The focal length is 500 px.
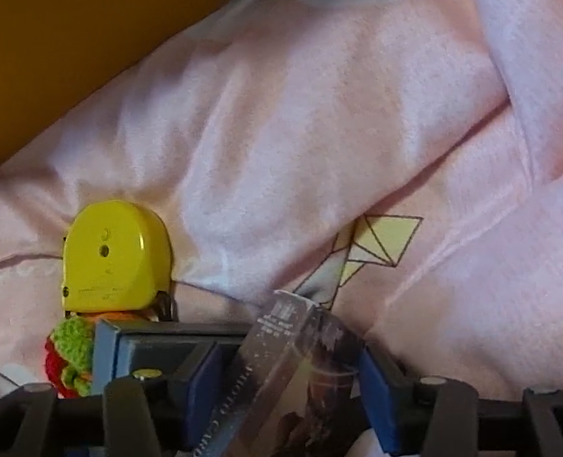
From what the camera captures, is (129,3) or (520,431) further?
(129,3)

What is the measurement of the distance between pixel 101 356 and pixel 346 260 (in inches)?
3.65

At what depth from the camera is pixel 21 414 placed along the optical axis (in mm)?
78

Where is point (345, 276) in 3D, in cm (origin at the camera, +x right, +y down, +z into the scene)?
(2.3, 1.7, 18.3)

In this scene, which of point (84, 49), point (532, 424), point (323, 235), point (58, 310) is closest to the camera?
point (532, 424)

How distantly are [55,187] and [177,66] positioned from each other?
9.4cm

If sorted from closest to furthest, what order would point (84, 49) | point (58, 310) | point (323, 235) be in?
point (323, 235)
point (84, 49)
point (58, 310)

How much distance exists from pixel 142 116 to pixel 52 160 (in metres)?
0.068

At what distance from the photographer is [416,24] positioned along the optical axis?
164mm

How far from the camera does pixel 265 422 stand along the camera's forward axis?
11.7cm

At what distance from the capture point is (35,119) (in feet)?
0.786

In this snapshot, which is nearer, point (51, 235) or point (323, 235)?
point (323, 235)

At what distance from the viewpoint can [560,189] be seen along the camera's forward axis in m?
0.122

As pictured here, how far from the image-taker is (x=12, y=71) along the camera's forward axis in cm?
19.2

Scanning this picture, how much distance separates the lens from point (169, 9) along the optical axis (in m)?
0.191

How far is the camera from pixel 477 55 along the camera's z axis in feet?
0.497

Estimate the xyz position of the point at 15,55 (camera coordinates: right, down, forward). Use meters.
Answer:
(-0.111, -0.072, 0.183)

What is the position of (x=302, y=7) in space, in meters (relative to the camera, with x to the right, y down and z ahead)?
(0.008, -0.087, 0.187)

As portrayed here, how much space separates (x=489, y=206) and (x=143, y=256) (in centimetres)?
13.7

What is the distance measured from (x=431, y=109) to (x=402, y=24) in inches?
1.31

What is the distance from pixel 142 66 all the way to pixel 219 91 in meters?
0.049

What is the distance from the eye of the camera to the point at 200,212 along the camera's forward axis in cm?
20.1

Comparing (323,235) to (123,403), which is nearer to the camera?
(123,403)
